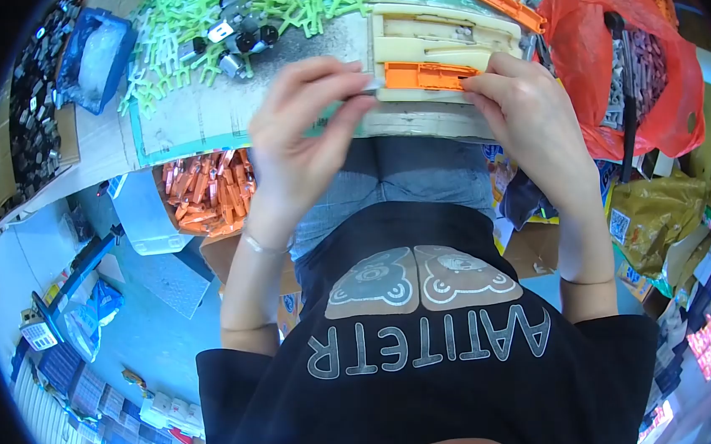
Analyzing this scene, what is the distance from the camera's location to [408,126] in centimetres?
22.8

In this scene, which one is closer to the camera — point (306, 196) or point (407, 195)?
point (306, 196)

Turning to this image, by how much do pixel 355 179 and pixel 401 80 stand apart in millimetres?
182

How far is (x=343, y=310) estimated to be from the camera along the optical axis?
0.653 feet

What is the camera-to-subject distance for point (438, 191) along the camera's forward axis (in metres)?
0.35

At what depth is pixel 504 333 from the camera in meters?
0.16

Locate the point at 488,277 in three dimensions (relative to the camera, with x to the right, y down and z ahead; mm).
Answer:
(111, 46, 193)

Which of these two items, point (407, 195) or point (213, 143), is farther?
point (407, 195)

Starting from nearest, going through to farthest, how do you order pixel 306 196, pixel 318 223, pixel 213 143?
pixel 306 196 < pixel 213 143 < pixel 318 223

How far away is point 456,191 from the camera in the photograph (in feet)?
1.12

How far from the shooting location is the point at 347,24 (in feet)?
0.59

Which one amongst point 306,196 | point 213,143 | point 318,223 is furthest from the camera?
point 318,223

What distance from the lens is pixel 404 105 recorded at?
217mm

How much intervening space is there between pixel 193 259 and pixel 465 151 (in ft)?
3.60

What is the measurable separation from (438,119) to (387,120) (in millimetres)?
49

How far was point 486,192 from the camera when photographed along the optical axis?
14.07 inches

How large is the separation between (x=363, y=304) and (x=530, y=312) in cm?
13.8

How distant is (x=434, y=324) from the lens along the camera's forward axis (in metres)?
0.19

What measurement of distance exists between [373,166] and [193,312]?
1266 mm

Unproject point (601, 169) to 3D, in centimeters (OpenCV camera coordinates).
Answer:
(60.3, -14.0, 40.7)

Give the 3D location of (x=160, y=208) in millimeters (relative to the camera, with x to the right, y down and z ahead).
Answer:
(-672, -53, 697)

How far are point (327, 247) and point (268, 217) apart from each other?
174 mm
